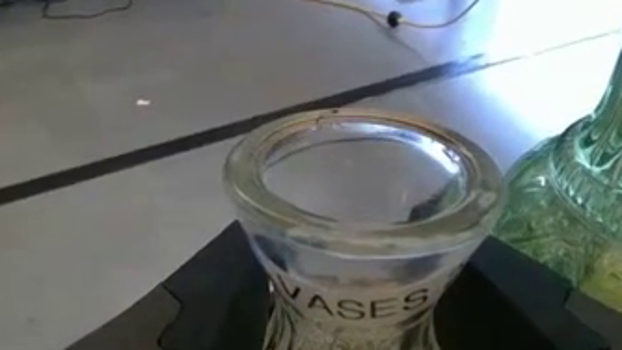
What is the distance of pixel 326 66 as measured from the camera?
81.67 inches

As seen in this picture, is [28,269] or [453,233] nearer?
[453,233]

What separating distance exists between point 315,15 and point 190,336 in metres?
2.401

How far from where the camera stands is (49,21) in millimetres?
2298

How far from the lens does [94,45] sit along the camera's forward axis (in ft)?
7.048

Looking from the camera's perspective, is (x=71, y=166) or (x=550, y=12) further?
(x=550, y=12)

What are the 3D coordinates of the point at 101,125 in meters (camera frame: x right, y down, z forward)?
(-0.631, -0.149, 1.777)

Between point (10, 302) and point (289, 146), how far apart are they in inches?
54.30

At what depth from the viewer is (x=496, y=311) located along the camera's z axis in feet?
0.252

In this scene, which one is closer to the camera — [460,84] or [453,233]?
[453,233]

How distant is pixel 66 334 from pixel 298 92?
1.036m

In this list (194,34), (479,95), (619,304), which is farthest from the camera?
(194,34)

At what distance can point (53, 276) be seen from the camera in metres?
1.340

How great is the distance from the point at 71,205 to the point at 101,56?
77.3 cm

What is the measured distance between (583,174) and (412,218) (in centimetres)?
4.6

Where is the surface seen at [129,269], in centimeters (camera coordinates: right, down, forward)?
(-41.2, 21.1, 136.4)

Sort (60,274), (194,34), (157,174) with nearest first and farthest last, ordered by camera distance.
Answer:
(60,274), (157,174), (194,34)

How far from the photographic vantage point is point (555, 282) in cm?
7.8

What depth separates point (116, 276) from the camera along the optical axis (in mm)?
1344

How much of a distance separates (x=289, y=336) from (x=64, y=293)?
1.348 m

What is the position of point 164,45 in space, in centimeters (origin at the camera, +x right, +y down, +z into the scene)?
(-53.7, -47.4, 215.6)

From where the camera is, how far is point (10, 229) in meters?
1.447

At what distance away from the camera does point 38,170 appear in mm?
1615
